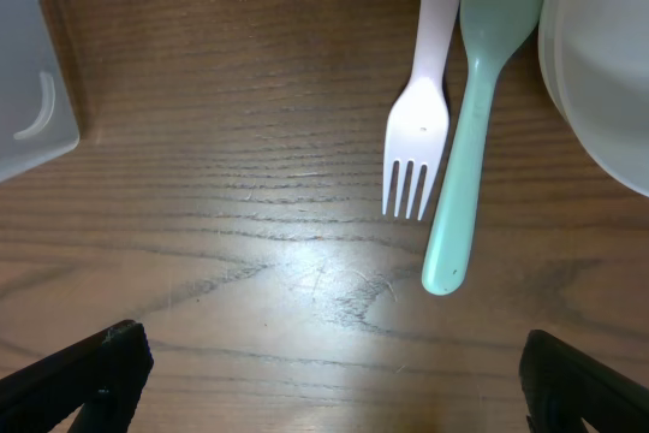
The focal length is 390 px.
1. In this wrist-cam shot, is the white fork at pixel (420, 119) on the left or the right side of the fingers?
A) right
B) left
A)
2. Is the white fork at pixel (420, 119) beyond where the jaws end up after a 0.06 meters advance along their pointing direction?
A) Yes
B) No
A)
